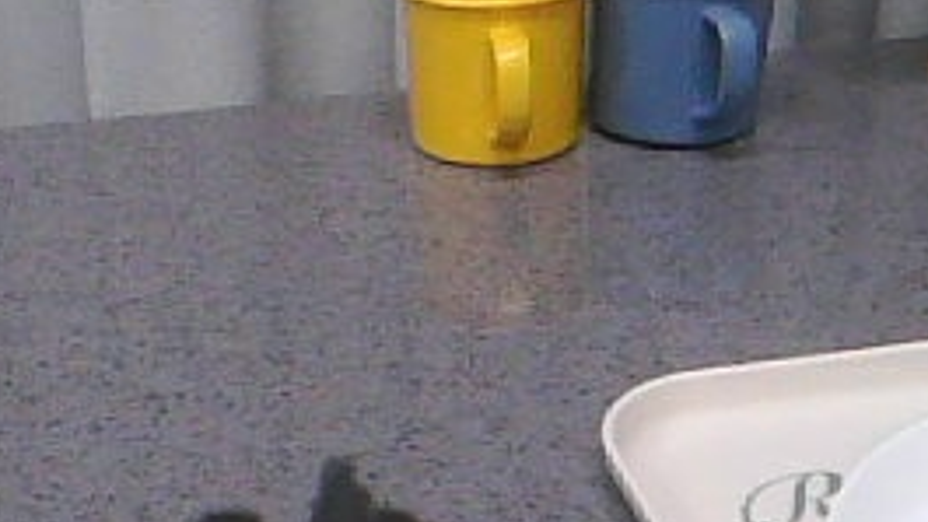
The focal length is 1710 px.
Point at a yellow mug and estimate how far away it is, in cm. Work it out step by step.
Position in the image: (495, 12)
Opposite edges: (411, 54), (583, 54)
Size in the image = 583 − 411 = 172 px
Actual size ≈ 6.5 cm
Depth = focal length × actual size ÷ size in the image = 1710 × 6.5 ÷ 172 = 64.6 cm
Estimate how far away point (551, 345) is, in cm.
52.5
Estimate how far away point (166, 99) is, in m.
0.740
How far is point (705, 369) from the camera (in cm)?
47.5
